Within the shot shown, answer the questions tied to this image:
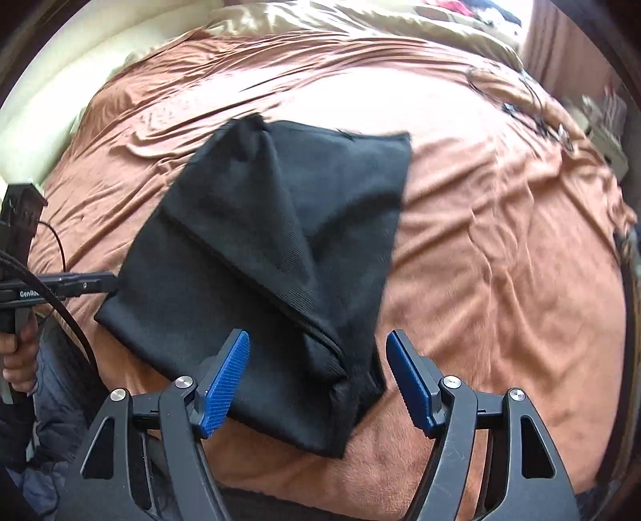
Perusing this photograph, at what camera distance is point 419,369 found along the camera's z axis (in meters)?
0.083

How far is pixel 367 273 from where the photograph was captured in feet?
0.647

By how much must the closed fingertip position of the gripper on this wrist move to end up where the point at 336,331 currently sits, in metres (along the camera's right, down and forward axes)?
(0.013, 0.005, 0.047)

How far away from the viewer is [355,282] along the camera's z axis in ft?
0.639

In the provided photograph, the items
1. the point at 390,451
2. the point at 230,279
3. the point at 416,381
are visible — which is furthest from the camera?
the point at 230,279

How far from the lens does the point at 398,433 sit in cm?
14.7

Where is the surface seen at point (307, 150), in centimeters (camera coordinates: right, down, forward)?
(-1.2, -14.2, 26.9)

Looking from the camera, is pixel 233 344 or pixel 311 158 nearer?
pixel 233 344

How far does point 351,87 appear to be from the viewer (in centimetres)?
37.8

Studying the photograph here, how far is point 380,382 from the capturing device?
0.163 meters

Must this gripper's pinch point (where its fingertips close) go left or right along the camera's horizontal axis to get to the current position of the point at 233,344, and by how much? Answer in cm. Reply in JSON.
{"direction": "left", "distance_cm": 3.8}

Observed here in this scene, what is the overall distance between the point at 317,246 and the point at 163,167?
0.897 ft

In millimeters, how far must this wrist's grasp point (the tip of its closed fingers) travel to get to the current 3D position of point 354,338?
52

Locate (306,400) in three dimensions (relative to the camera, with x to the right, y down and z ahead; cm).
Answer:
(-0.7, 8.8, 15.8)

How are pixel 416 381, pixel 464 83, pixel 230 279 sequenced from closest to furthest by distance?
pixel 416 381, pixel 230 279, pixel 464 83

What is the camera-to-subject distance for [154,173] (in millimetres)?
297

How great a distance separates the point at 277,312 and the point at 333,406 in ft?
0.260

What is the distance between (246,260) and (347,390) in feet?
0.411

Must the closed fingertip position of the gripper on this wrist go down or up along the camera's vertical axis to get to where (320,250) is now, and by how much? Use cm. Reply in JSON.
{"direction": "up", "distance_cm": 5.5}

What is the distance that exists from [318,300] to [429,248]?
111 mm

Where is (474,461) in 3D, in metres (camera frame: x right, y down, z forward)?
(0.126, 0.151, 0.128)

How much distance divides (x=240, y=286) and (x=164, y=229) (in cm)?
11.1

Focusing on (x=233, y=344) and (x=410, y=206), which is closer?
(x=233, y=344)

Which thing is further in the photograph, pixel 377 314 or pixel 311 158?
pixel 311 158

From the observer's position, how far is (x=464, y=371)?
161 mm

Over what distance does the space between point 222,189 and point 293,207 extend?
7.8 cm

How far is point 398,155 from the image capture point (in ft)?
0.850
